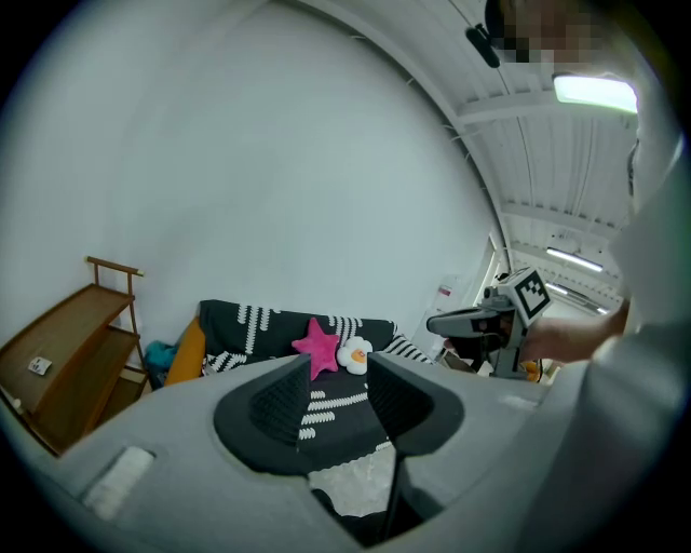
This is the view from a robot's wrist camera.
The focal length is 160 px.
Estimate how far from the lens the spot at pixel (427, 157) is.
124cm
distance camera the spot at pixel (384, 367)
9cm
Which has the larger depth value, the spot at pixel (371, 395) or the spot at pixel (411, 389)?
The spot at pixel (371, 395)
Report the depth value at the spot at pixel (245, 199).
71cm
How much distance separates the camera from the spot at pixel (428, 299)?
186cm
Compute the depth of the spot at pixel (447, 295) in camera coordinates.
179cm
